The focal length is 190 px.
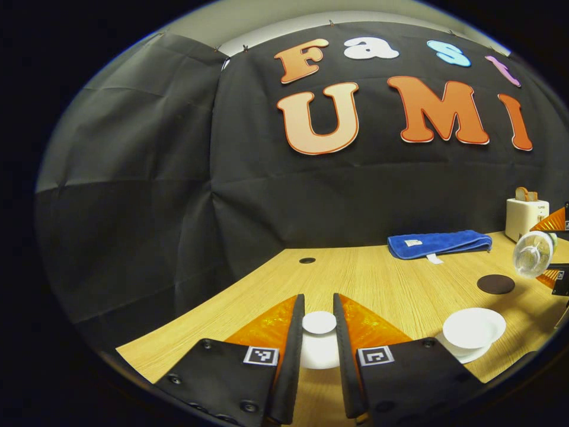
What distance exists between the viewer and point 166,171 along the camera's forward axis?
0.52 meters

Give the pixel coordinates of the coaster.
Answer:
(495, 284)

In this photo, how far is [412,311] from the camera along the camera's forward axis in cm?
23.5

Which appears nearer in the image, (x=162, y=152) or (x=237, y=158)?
(x=162, y=152)

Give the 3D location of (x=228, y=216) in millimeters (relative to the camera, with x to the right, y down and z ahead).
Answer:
(-226, 14, 739)

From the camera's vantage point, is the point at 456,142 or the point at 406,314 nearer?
the point at 406,314

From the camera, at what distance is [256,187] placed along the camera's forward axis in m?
0.71

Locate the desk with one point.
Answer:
(386, 284)

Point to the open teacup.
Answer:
[473,327]

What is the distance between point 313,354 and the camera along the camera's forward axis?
0.256 feet

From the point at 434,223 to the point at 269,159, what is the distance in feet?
2.17

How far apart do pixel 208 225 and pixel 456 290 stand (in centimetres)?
78.6

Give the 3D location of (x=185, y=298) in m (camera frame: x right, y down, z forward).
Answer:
(-0.353, 0.318, 0.523)

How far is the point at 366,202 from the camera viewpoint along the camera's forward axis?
1.979 feet

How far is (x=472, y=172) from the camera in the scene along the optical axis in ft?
1.28

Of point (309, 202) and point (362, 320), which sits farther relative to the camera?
point (309, 202)

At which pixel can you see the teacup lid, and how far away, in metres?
(318,322), 0.102 metres

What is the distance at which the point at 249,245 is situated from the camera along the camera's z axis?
770mm

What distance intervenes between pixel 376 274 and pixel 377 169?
0.38 meters

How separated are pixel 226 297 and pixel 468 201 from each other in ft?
2.69

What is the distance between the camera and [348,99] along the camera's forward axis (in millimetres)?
533
